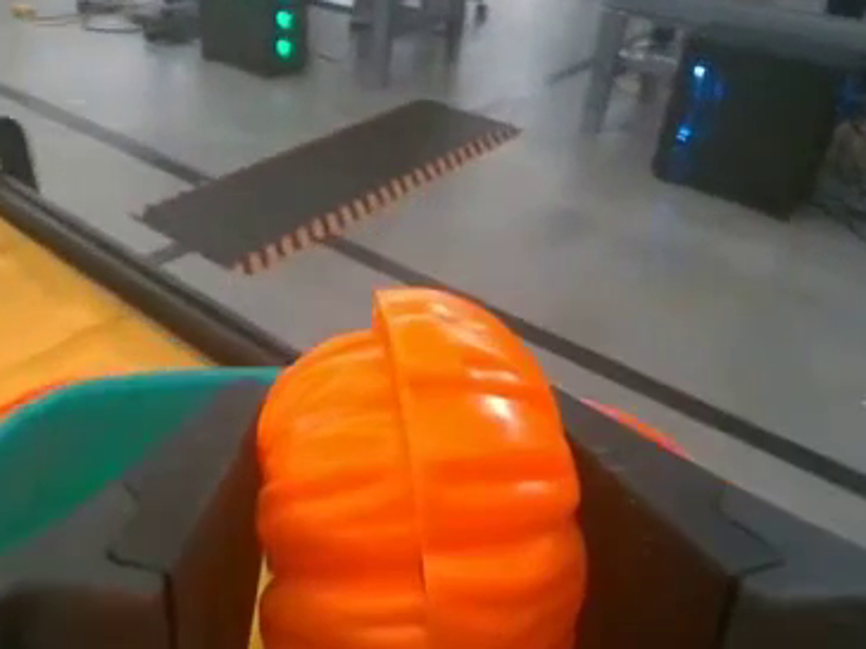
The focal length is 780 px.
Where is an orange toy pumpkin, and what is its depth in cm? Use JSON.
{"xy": [419, 538], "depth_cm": 7.5}
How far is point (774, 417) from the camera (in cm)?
163.2
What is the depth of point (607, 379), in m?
1.723
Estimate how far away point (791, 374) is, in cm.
175.8
